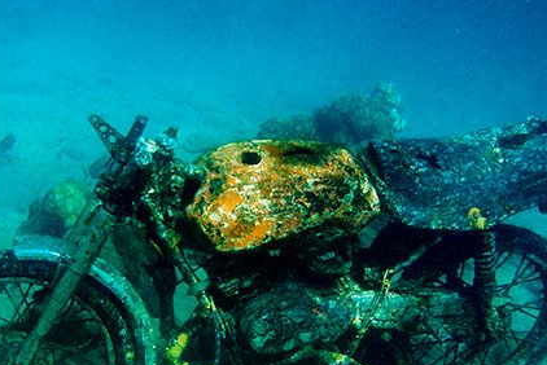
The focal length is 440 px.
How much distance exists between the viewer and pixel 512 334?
13.7 ft

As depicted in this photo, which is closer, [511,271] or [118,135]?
[118,135]

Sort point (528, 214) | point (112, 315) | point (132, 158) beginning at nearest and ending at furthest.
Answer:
1. point (132, 158)
2. point (112, 315)
3. point (528, 214)

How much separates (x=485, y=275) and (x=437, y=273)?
450mm

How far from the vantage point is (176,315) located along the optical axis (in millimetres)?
5231

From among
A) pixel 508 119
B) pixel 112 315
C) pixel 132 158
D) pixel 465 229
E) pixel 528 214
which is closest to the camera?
pixel 132 158

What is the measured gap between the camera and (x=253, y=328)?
113 inches

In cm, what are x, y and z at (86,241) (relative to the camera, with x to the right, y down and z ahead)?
(-108, 34, 248)

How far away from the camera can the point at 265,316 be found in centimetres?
288

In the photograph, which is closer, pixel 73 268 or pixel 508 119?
pixel 73 268

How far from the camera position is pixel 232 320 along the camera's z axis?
9.75ft

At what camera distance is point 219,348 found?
278cm

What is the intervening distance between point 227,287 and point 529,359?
11.1 ft

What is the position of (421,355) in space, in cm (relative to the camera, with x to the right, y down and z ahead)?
(138, 162, 406)

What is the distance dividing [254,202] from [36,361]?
1914 mm

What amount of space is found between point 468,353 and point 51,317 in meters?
3.72

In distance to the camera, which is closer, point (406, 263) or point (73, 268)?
point (73, 268)

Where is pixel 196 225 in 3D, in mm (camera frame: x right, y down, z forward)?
(-432, 246, 2423)

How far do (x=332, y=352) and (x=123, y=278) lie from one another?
1.55 meters

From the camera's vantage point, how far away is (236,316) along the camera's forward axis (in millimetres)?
2960

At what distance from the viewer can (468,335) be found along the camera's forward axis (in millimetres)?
3908

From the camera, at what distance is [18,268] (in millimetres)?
2734

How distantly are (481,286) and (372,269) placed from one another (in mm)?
1141
